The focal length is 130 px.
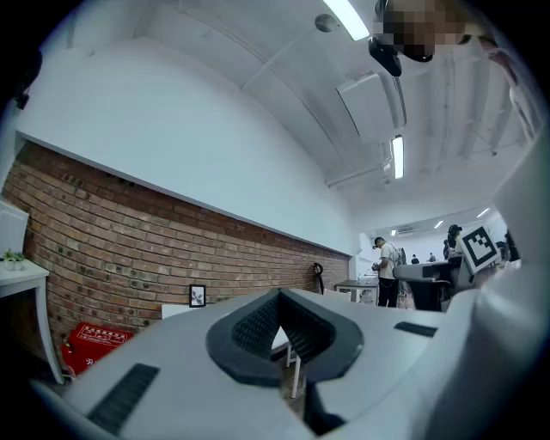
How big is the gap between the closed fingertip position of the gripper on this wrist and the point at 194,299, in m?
0.908

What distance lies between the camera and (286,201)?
4.695 ft

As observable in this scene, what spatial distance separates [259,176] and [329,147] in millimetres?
1780

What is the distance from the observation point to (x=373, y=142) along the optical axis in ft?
6.321

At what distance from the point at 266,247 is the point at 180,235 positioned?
30.75 inches

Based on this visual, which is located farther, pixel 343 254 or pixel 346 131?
pixel 343 254

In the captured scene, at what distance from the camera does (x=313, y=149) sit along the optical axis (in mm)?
2250

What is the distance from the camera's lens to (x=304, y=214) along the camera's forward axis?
1.667m

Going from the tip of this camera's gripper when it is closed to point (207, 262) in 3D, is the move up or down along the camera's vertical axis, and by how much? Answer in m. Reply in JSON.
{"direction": "down", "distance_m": 0.243}

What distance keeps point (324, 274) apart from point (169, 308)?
213.7cm

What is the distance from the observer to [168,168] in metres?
0.630

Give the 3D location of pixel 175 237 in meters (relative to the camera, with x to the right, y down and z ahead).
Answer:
(-0.660, 0.108, 0.723)

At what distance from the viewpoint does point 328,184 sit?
102.21 inches

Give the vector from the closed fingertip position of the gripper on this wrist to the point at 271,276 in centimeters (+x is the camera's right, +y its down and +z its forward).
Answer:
(-6.0, 49.8, 112.8)

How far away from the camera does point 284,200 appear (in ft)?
4.606

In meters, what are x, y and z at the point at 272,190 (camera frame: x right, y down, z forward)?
(-0.036, -0.317, 1.301)

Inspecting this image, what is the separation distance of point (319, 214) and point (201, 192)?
1700 millimetres

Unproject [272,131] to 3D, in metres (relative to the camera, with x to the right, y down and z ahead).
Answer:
(-0.047, -1.207, 1.545)

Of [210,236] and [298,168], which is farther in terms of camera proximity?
[298,168]

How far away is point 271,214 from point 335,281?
6.997 ft

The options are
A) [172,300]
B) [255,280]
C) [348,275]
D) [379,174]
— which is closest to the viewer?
[172,300]

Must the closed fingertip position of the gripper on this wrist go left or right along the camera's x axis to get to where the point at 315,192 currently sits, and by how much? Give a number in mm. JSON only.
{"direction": "right", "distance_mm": 649}

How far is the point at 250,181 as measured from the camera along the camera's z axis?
3.628 ft

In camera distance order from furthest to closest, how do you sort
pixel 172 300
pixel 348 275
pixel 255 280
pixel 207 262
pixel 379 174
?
pixel 348 275, pixel 379 174, pixel 255 280, pixel 207 262, pixel 172 300

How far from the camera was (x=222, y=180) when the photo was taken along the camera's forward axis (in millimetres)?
903

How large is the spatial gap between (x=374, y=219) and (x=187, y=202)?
163.53 inches

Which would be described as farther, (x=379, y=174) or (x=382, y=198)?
(x=382, y=198)
